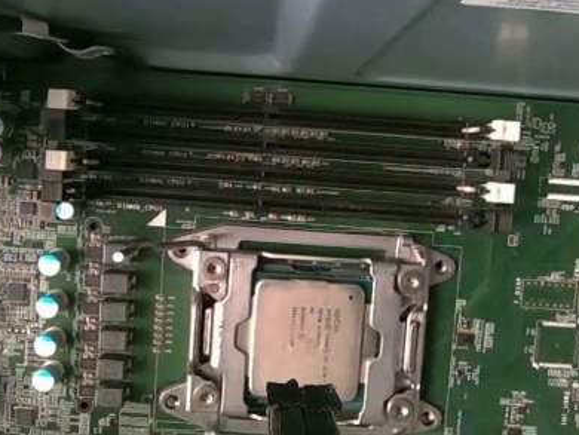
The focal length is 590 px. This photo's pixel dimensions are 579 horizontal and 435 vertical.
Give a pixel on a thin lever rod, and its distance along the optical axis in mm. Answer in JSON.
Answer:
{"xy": [155, 250], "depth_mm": 210}

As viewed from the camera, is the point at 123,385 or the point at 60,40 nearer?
the point at 60,40

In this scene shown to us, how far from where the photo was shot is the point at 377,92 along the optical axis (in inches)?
8.17

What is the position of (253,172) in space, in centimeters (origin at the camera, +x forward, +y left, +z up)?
(20.8, 1.3, 1.6)

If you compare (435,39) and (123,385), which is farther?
(123,385)

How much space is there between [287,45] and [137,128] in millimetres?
72

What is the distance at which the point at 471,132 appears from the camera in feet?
0.677

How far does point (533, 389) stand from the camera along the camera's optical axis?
8.77 inches

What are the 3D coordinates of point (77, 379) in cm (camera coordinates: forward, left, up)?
(21.4, 7.7, -5.9)

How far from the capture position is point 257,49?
0.180m

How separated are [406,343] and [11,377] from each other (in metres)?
0.144

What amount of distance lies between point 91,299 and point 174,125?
0.228ft

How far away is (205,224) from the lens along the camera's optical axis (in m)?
0.210

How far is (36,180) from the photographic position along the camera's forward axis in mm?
206

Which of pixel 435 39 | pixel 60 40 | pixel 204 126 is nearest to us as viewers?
pixel 435 39

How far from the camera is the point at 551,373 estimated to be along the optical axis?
0.222 m

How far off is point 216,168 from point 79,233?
0.055 meters

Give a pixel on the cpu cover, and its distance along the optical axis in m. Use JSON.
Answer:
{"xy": [223, 331], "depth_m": 0.208}

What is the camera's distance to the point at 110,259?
20.4 cm
